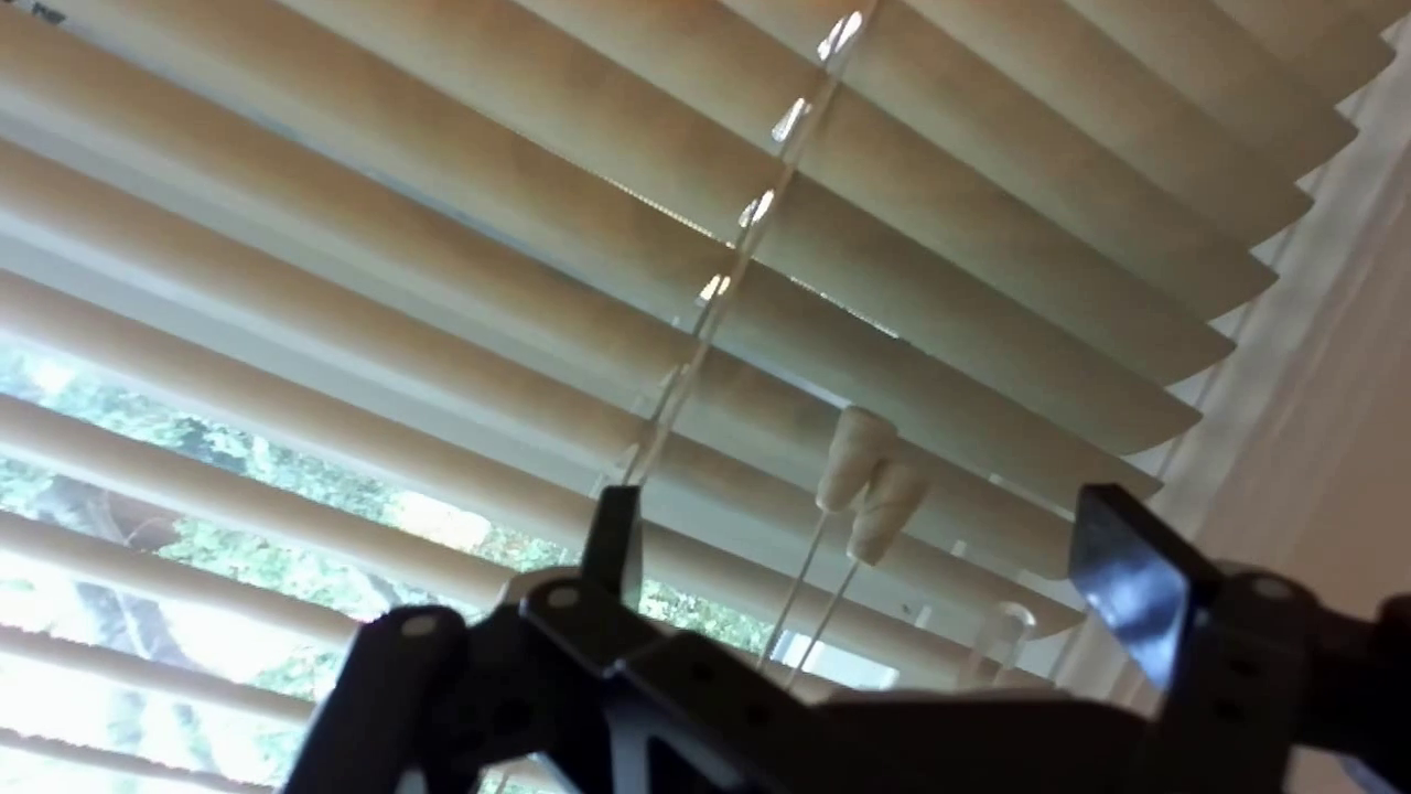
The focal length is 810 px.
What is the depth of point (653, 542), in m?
0.186
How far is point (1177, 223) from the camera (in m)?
0.192
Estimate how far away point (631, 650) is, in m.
0.097
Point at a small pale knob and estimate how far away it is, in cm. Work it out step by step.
Location: (864, 437)
Edge pixels: (839, 511), (872, 413)
Size in the image = √((872 - 839)² + (511 - 413)²) = 103 px
Actual size ≈ 2.5 cm
Depth = focal length × actual size / size in the image = 810 × 2.5 / 103 = 19.7 cm
